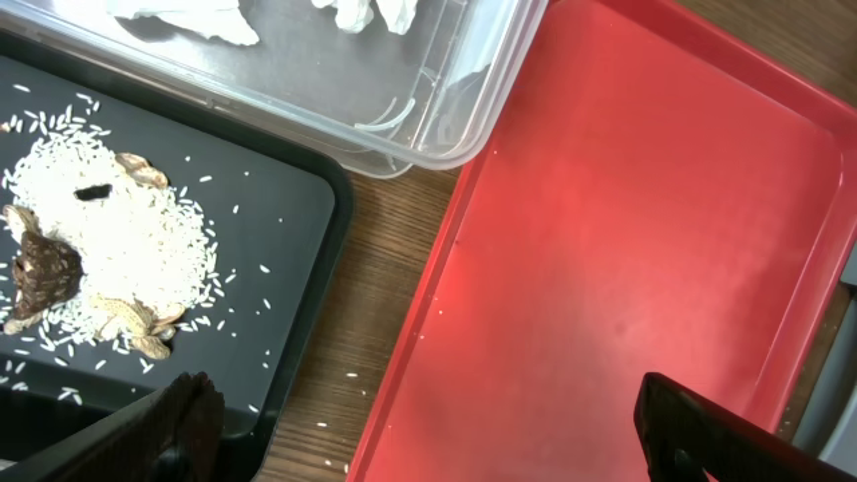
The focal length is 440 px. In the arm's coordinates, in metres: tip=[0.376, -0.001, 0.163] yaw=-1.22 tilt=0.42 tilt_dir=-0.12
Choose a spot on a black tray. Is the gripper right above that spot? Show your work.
Black tray: at (296, 188)
Spot straight below the gripper: (371, 273)
Offset right in the image ≈ -0.042 m
Offset up in the image ≈ 0.051 m
Image right, in the arm's axes = (cos(yaw), sin(yaw)) = (cos(-1.22), sin(-1.22)) = (0.344, -0.939)
Image up, in the arm's axes = (-sin(yaw), cos(yaw)) = (0.939, 0.344)
Move = offset right × image right + offset up × image up = -0.042 × (0.344, -0.939) + 0.051 × (0.939, 0.344) = (0.033, 0.057) m
Goal = tip + move = (0.376, -0.001) + (0.033, 0.057) = (0.409, 0.056) m
Distance to move = √(0.033² + 0.057²) = 0.066 m
Lined up (within 0.02 m)? 0.066 ≥ 0.02, so no
